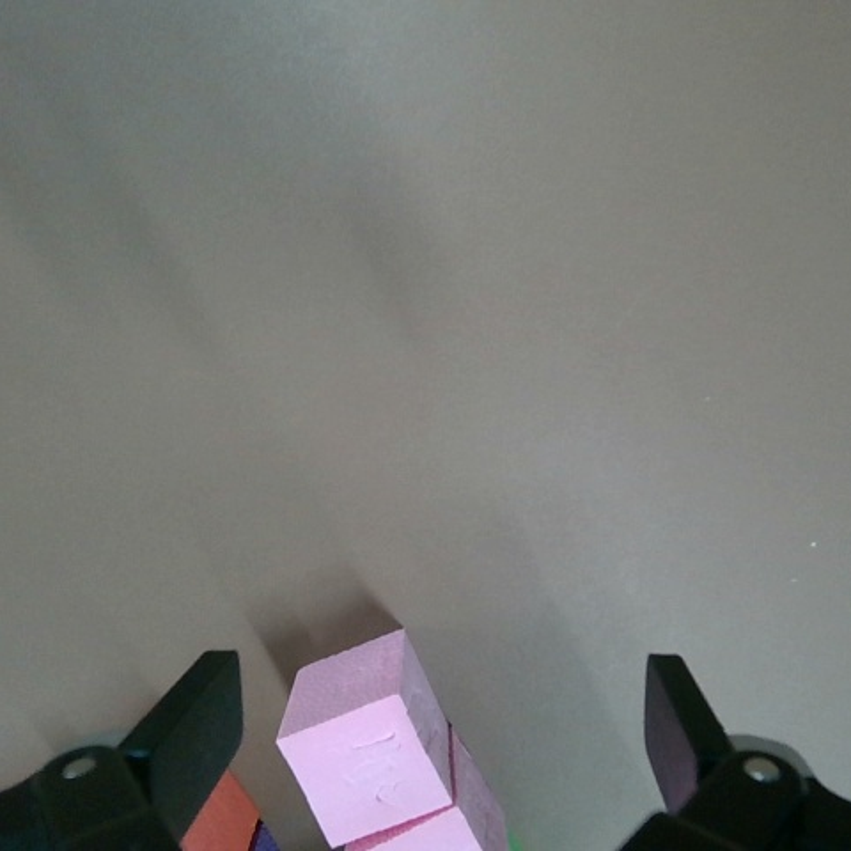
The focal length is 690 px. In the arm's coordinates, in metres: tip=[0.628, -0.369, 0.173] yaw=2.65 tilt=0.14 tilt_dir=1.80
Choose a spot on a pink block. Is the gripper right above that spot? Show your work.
Pink block: pixel (364, 731)
Where the gripper would land: (430, 490)
Gap right in the picture: about -0.034 m
Gap up in the picture: about -0.092 m
Picture right, in the arm's axes = (cos(yaw), sin(yaw)) = (cos(2.65), sin(2.65)) = (-0.882, 0.472)
Picture up, in the arm's axes = (-sin(yaw), cos(yaw)) = (-0.472, -0.882)
Move = gap right * picture right + gap up * picture up = -0.034 * (-0.882, 0.472) + (-0.092) * (-0.472, -0.882) = (0.073, 0.065) m
New position = tip + move = (0.628, -0.369) + (0.073, 0.065) = (0.701, -0.304) m
Distance to move = sqrt(0.073^2 + 0.065^2) = 0.098 m
Lined up (within 0.02 m)? 0.098 >= 0.02, so no
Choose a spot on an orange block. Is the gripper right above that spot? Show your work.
Orange block: pixel (226, 819)
Where the gripper would land: (430, 490)
Gap right in the picture: about -0.109 m
Gap up in the picture: about -0.161 m
Picture right, in the arm's axes = (cos(yaw), sin(yaw)) = (cos(2.65), sin(2.65)) = (-0.882, 0.472)
Picture up, in the arm's axes = (-sin(yaw), cos(yaw)) = (-0.472, -0.882)
Move = gap right * picture right + gap up * picture up = -0.109 * (-0.882, 0.472) + (-0.161) * (-0.472, -0.882) = (0.172, 0.091) m
New position = tip + move = (0.628, -0.369) + (0.172, 0.091) = (0.800, -0.278) m
Distance to move = sqrt(0.172^2 + 0.091^2) = 0.195 m
Lined up (within 0.02 m)? 0.195 >= 0.02, so no
